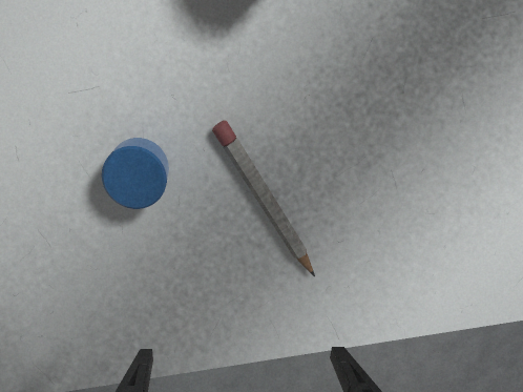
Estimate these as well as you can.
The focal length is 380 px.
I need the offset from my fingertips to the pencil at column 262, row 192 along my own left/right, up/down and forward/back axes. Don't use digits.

twenty-one millimetres to the right / eleven millimetres up / one hundred seventeen millimetres forward

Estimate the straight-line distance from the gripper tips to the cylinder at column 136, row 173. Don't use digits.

one hundred twelve millimetres

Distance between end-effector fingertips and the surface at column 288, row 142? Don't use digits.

one hundred thirty-seven millimetres

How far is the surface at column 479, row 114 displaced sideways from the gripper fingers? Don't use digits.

one hundred forty-one millimetres to the right

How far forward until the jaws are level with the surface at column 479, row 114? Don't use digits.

one hundred thirty-one millimetres

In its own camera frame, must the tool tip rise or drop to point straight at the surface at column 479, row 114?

up

